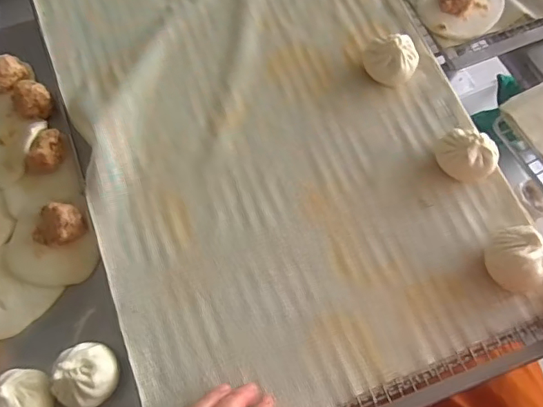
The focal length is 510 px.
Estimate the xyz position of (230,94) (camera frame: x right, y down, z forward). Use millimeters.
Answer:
(-43, -117, 549)

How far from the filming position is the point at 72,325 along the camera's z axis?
1.580 feet

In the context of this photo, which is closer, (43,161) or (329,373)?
(329,373)

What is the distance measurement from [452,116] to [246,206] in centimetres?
24.0

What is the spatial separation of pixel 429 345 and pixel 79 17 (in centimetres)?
51.4

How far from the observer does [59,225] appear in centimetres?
48.7

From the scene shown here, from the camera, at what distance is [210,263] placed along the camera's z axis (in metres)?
0.479

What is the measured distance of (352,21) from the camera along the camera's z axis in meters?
0.587

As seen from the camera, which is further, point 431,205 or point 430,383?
point 431,205

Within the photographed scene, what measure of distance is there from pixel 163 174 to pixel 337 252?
192 millimetres

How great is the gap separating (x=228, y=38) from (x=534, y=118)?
1.133 ft

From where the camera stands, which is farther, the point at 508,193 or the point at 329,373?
the point at 508,193

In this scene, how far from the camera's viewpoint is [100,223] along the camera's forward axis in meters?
0.487

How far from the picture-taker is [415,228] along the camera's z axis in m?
0.487

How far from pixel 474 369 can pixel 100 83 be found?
46.4cm

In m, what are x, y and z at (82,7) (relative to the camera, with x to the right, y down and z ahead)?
(-0.215, -0.224, 0.594)

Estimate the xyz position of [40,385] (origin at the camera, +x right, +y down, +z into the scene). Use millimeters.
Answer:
(-195, 155, 438)

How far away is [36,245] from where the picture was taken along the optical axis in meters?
0.503

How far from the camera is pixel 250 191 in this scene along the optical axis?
0.505 meters

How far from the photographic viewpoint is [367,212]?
49.6 cm

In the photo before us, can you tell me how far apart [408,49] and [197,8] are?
0.247 metres
